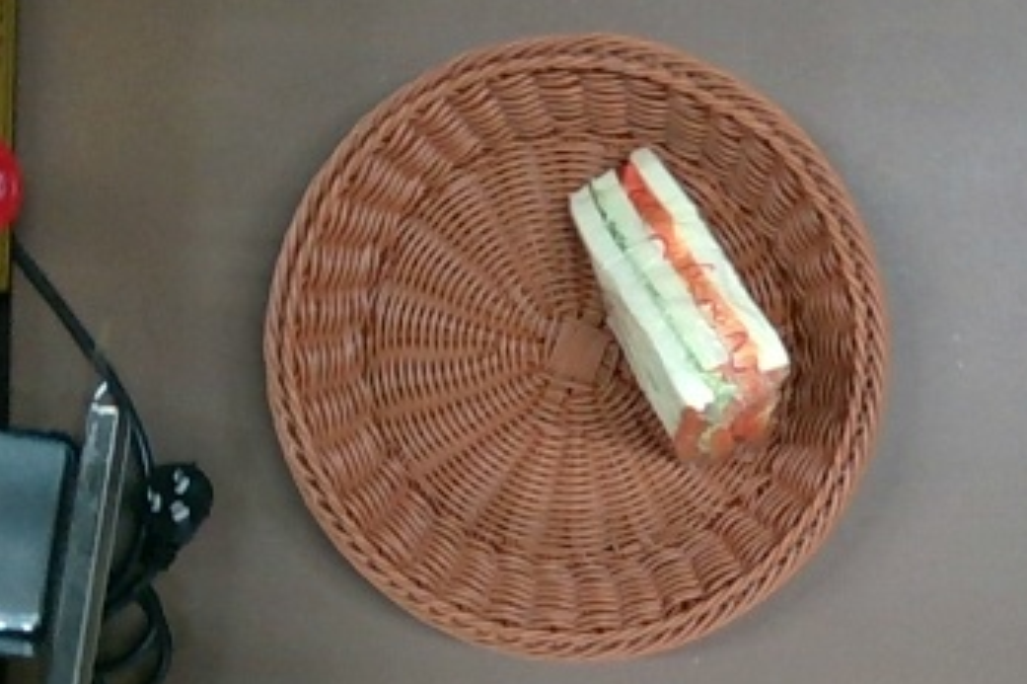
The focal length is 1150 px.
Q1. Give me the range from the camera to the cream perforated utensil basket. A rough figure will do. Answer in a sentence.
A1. I'd need a view that shows the cream perforated utensil basket, and this one doesn't.

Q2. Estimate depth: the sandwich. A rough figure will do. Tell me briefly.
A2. I'd say 49 cm.

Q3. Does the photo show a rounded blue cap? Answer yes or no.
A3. no

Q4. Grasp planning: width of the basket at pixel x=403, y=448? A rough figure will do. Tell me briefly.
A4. 29 cm

